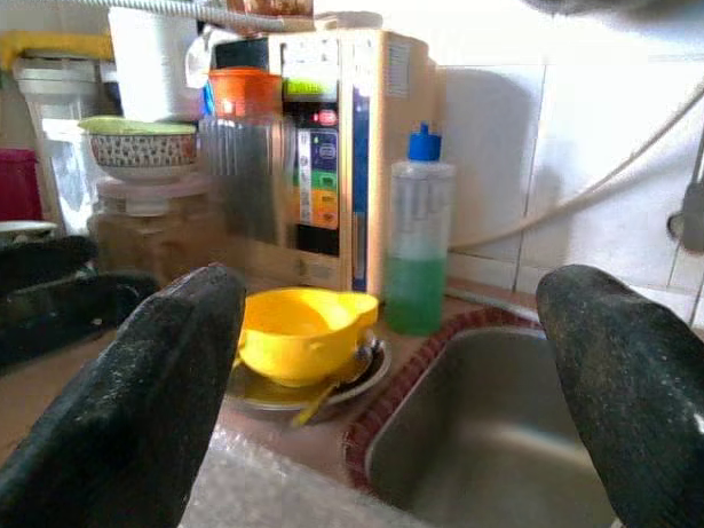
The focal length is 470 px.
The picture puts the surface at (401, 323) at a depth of 478 millimetres.
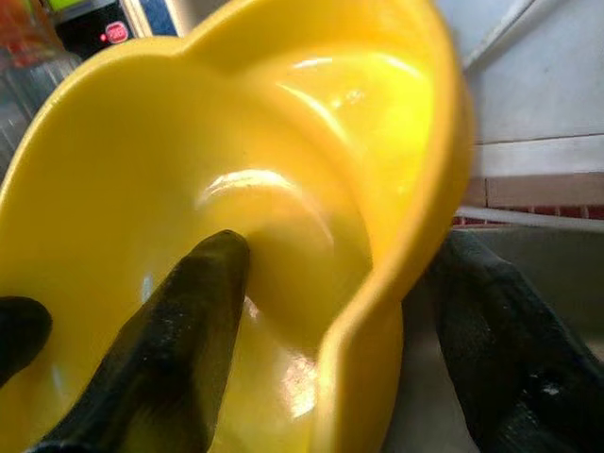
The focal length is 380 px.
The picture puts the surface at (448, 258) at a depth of 69 millimetres.
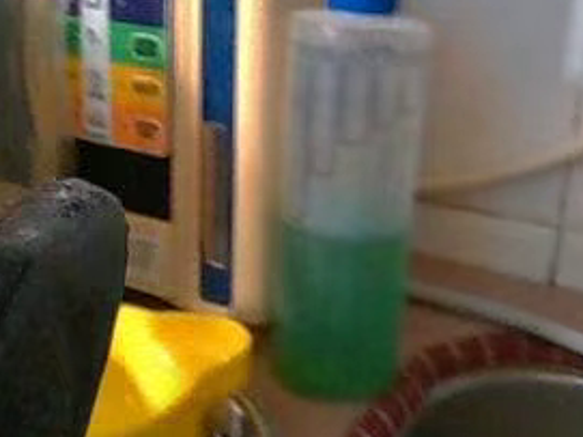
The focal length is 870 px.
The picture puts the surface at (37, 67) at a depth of 405 millimetres.
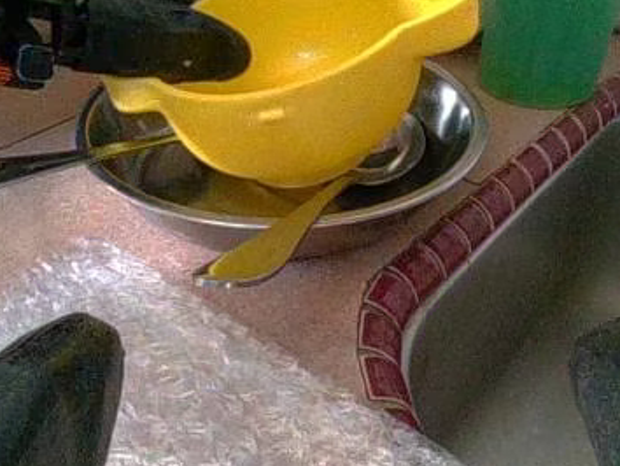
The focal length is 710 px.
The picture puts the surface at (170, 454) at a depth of 179 millimetres.
